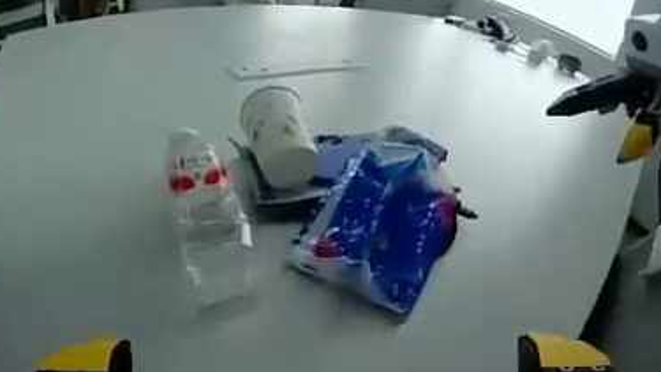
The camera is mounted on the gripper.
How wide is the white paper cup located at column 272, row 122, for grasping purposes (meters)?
roughly 0.053 m
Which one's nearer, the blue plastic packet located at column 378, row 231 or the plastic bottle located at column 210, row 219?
The plastic bottle, it seems.
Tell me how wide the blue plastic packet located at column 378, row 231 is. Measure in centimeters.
Close to 10.8 cm.
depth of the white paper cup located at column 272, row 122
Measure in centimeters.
That's 32.9 cm.
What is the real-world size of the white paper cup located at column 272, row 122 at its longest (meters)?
I'd say 0.102 m.
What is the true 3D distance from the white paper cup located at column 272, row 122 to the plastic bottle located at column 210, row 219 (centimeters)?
I'd say 11.6 cm.
